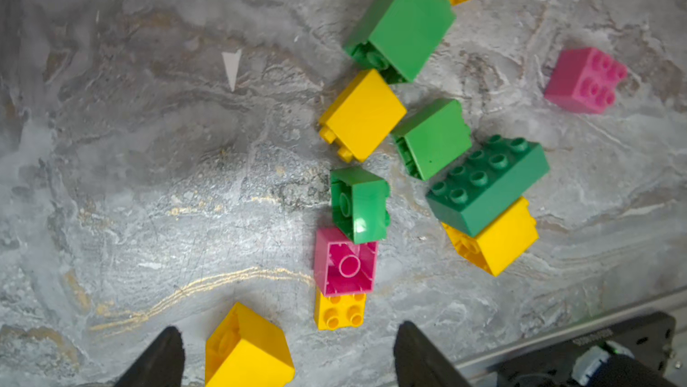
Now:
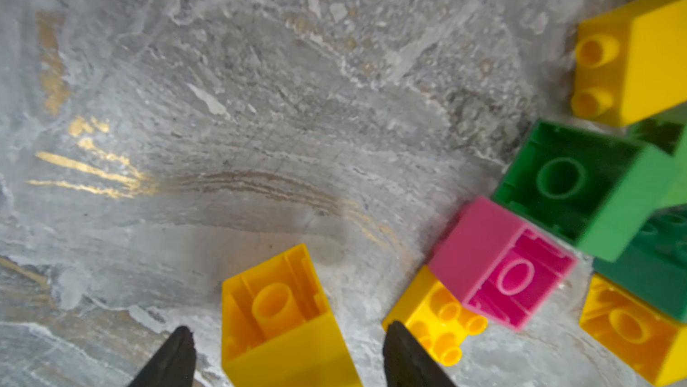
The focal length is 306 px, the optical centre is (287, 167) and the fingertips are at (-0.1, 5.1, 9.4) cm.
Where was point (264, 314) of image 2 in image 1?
[222, 349]
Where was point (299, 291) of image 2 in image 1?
[237, 331]
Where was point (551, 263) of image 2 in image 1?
[366, 248]
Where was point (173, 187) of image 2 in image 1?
[156, 310]
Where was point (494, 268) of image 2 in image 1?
[331, 268]
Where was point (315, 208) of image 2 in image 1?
[233, 281]
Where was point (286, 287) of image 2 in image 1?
[230, 330]
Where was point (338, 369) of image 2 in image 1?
[264, 364]
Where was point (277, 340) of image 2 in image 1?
[224, 362]
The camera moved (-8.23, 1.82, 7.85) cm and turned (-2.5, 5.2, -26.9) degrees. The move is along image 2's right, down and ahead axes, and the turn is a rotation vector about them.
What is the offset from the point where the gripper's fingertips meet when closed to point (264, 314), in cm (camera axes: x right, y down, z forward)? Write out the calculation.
In image 1: (222, 349)
Lens distortion: small
With the camera's turn undone = (222, 349) rotated by (2.5, -5.2, 26.9) degrees = (121, 282)
Disparity in x = 121 - 264 = -143 px
Pixels from centre = 121 - 287 = -166 px
Depth = (focal length * move right - pixels from centre * move ahead) / disparity = (306 * (-8.23) - (-166) * 7.85) / (-143) = (-2518.38 - (-1303.1)) / (-143) = -1215.28 / (-143) = 8.5 cm
Right of the camera: about -0.6 cm
Down from the camera: about 3.8 cm
Offset = (right, down, depth) - fingertips = (-0.6, 3.8, 8.5) - (-0.1, 5.1, 9.4) = (-0.5, -1.3, -0.9) cm
Between the fingers? maybe
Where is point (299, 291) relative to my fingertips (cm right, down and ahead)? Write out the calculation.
In image 1: (237, 331)
Lens distortion: small
With the camera's turn undone = (237, 331) rotated by (2.5, -5.2, 26.9) degrees = (143, 272)
Disparity in x = 143 - 299 = -156 px
Pixels from centre = 143 - 287 = -144 px
Depth = (focal length * move right - pixels from centre * move ahead) / disparity = (306 * (-8.23) - (-144) * 7.85) / (-156) = (-2518.38 - (-1130.4)) / (-156) = -1387.98 / (-156) = 8.9 cm
Right of the camera: about 0.4 cm
Down from the camera: about 3.4 cm
Offset = (right, down, depth) - fingertips = (0.4, 3.4, 8.9) - (-0.1, 5.1, 9.4) = (0.5, -1.7, -0.5) cm
Between the fingers? maybe
